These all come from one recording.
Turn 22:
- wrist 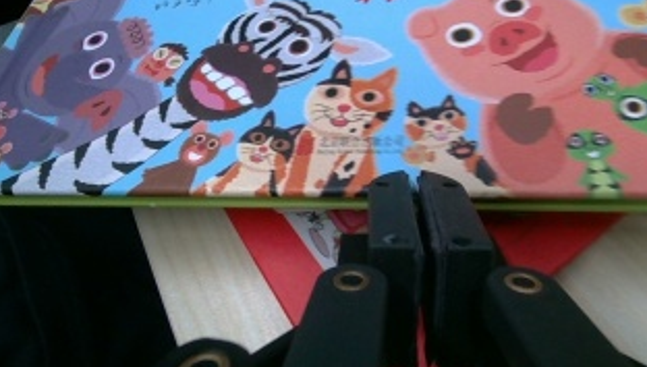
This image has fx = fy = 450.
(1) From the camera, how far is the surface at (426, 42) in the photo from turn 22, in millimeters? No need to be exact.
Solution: approximately 128 mm
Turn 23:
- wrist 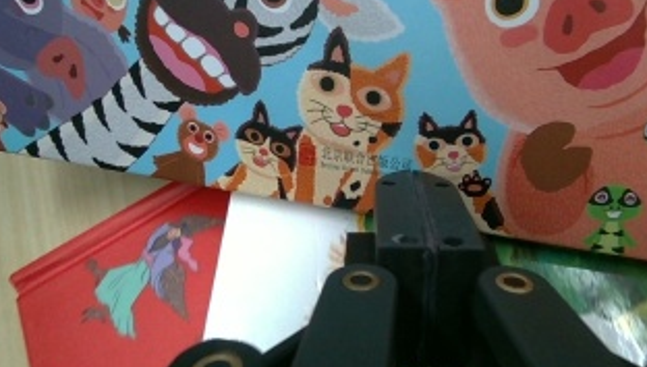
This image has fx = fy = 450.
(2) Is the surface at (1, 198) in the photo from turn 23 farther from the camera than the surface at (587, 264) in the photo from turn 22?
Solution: yes
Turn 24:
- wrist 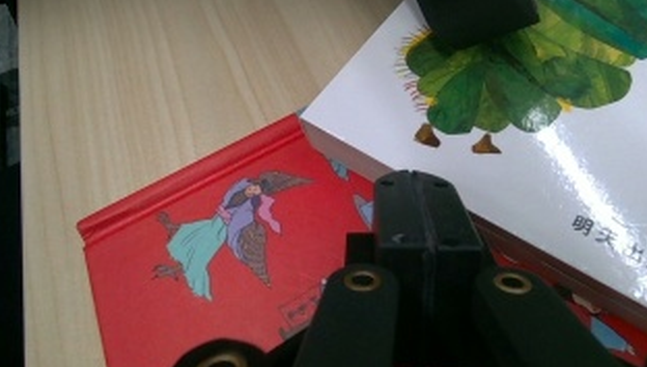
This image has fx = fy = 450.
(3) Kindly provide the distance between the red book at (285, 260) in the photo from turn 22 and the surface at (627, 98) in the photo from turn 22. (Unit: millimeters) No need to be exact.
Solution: approximately 102 mm
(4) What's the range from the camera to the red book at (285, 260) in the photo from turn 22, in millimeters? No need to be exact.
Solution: approximately 134 mm
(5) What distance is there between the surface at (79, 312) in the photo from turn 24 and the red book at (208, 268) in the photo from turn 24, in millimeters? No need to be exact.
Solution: approximately 42 mm
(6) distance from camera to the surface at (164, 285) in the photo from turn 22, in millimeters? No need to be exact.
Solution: approximately 151 mm
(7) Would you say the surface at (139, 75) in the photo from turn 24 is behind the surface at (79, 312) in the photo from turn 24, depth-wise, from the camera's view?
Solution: yes
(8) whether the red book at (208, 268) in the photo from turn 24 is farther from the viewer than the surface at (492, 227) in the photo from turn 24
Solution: yes
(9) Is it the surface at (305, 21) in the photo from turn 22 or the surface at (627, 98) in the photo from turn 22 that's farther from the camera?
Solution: the surface at (305, 21) in the photo from turn 22
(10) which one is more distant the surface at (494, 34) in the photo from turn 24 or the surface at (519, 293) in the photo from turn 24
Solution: the surface at (494, 34) in the photo from turn 24
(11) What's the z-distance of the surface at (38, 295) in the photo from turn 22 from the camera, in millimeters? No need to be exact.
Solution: approximately 232 mm
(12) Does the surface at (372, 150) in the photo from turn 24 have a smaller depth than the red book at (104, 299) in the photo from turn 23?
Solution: yes
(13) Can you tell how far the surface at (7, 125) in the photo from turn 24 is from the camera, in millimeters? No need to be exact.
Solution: approximately 1226 mm
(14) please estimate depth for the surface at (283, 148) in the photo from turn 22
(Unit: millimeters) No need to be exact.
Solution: approximately 105 mm
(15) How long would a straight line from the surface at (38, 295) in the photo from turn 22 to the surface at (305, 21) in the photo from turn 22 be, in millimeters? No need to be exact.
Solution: approximately 194 mm
